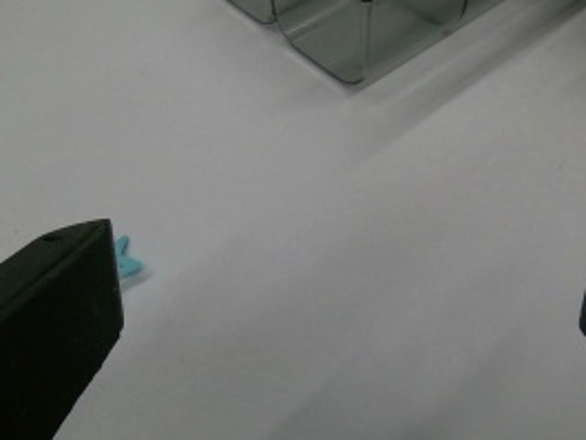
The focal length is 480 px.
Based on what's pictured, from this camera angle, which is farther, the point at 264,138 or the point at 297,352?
the point at 264,138

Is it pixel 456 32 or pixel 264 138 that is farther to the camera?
pixel 456 32

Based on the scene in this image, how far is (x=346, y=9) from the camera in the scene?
0.18 meters

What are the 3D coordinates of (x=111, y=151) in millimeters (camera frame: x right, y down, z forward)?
(-74, -28, 202)

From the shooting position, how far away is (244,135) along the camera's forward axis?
0.657 feet

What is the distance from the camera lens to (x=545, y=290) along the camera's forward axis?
0.15m

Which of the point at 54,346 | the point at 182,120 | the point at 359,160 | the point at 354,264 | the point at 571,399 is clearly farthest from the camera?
the point at 182,120

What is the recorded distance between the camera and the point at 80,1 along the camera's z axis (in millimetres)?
268

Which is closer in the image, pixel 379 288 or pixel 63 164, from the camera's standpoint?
pixel 379 288

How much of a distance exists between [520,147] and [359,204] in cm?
6.9

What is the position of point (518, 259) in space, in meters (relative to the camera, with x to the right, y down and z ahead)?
(0.076, 0.013, 0.157)

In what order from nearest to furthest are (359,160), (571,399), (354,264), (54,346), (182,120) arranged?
(54,346)
(571,399)
(354,264)
(359,160)
(182,120)

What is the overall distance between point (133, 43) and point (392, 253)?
6.68 inches

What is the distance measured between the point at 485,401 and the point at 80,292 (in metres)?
0.11

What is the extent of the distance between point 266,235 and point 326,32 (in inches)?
3.56

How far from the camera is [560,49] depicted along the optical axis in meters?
0.21

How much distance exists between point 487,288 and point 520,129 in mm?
74

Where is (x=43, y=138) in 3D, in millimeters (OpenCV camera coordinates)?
(-106, -35, 210)

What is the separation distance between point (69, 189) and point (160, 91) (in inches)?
2.37

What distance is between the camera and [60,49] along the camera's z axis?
24.5 cm

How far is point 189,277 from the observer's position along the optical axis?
0.542 ft

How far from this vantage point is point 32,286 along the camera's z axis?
0.229 ft

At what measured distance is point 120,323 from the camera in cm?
9.3
